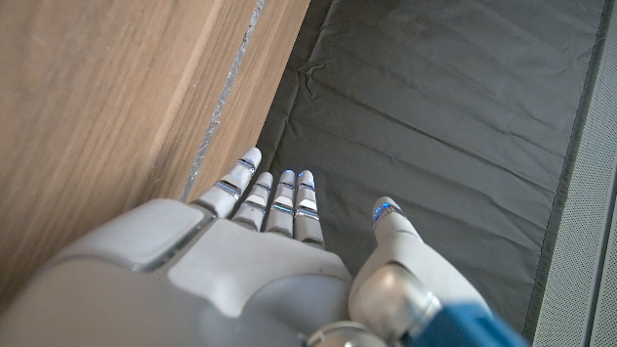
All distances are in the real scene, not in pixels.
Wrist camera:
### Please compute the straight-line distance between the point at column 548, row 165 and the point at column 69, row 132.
Approximately 92.7 cm.

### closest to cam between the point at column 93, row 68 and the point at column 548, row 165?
The point at column 93, row 68.

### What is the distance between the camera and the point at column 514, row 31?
Approximately 62.2 cm.

